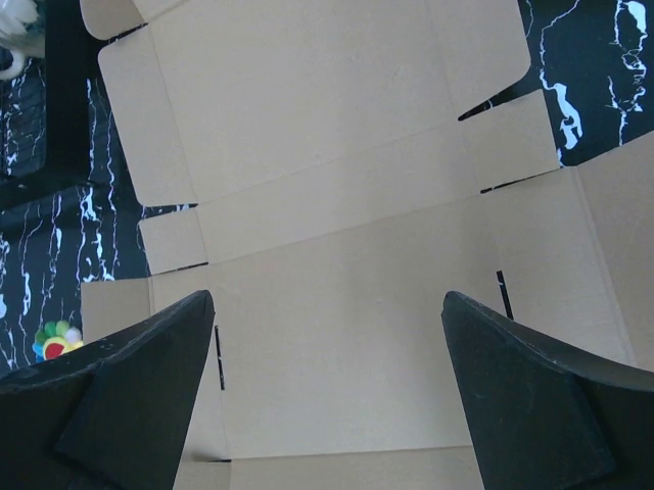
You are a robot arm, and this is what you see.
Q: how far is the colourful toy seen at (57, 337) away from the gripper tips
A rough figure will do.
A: About 408 millimetres from the colourful toy seen at (57, 337).
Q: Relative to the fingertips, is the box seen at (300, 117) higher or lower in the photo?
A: The box seen at (300, 117) is higher in the photo.
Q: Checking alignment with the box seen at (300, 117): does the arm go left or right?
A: Left, that's it.
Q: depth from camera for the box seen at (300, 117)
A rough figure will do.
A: It's roughly 373 millimetres from the lens.
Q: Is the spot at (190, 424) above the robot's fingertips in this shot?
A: No.
